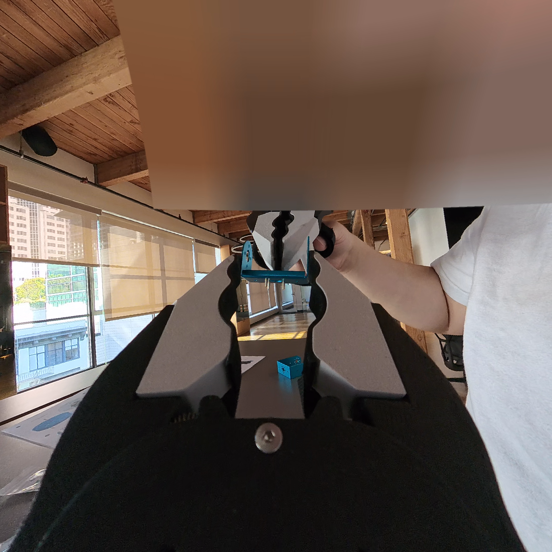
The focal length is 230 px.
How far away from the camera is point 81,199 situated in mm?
3302

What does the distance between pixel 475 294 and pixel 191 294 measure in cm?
30.6

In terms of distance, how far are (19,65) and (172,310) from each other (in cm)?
350.1

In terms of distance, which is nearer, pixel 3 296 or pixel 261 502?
pixel 261 502

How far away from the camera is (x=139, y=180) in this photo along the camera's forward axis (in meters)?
4.126

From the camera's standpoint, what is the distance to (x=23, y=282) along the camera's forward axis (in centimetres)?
283.3

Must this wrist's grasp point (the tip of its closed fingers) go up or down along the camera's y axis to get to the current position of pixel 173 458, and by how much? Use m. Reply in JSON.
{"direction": "down", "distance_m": 0.051}

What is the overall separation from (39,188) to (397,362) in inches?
165.15

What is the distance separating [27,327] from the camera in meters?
2.876

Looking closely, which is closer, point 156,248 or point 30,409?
point 30,409

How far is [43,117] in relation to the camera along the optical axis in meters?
2.250

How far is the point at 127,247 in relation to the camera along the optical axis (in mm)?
4090

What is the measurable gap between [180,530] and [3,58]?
3558mm

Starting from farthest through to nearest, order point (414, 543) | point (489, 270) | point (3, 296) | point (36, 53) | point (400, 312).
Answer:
point (3, 296) > point (36, 53) > point (400, 312) > point (489, 270) > point (414, 543)

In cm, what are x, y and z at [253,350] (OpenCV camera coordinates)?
(-7.3, 23.8, 73.6)

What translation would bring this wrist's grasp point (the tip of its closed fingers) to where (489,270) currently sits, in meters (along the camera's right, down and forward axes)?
(0.229, 0.009, 0.095)

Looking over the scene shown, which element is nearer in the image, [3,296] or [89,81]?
[89,81]

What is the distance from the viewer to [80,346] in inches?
135.45

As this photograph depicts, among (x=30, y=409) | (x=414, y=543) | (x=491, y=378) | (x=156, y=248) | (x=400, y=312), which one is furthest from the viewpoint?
(x=156, y=248)

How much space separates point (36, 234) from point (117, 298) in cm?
134.6

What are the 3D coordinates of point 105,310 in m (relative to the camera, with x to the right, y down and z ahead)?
(-2.677, 0.548, 3.634)

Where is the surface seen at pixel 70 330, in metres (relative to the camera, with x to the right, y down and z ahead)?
(-2.954, 0.779, 3.330)

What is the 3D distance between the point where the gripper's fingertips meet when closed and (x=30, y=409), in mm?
630

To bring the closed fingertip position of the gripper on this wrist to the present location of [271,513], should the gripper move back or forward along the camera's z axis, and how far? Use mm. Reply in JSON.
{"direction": "back", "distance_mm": 112}

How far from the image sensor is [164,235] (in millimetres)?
4964

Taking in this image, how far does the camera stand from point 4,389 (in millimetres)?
2158

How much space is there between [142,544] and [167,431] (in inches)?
0.66
